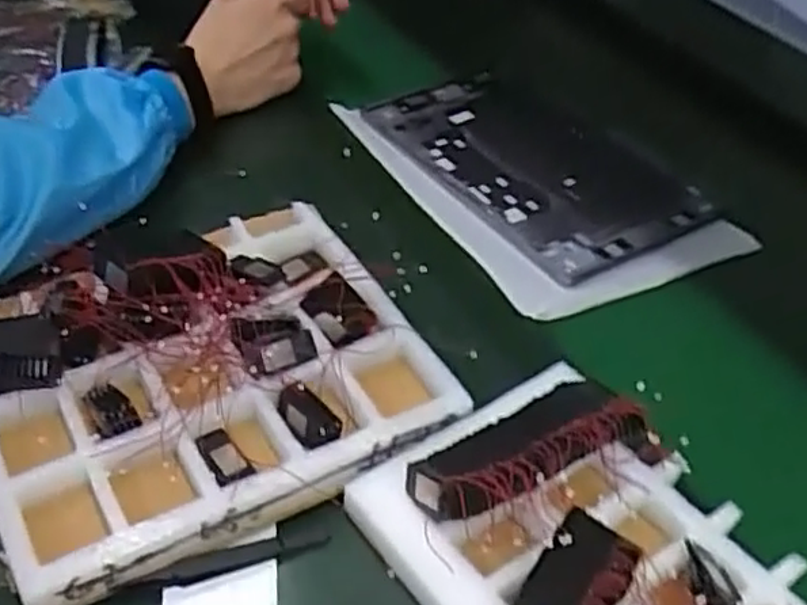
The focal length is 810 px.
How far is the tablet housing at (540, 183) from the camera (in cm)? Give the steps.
Endpoints: (362, 114), (721, 216)
Physical size ~ 29.6 cm
Size in pixels = sqrt((721 - 362)**2 + (216 - 114)**2) = 373 px
Depth = focal length * physical size / size in pixels = 810 * 29.6 / 373 = 64.3 cm
